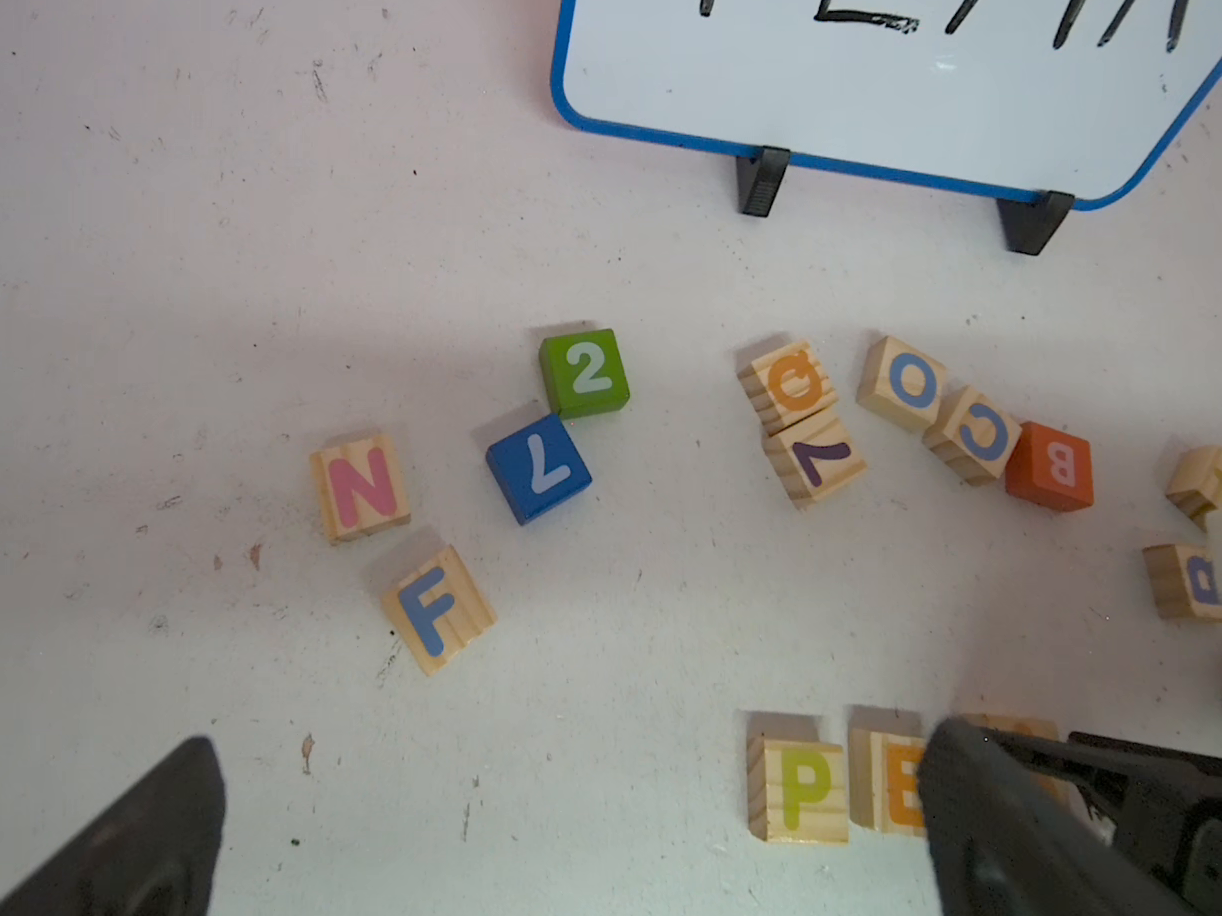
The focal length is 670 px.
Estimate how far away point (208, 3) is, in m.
0.31
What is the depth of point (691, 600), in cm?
25.7
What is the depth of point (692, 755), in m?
0.24
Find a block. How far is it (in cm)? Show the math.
Position in the image: (538, 467)
Opposite edges: (501, 488), (576, 449)
Apparent size = √((576 - 501)² + (488 - 449)²) = 85 px
Physical size ≈ 3.1 cm
Distance from the camera = focal length × physical size / apparent size = 670 × 3.1 / 85 = 24.4 cm
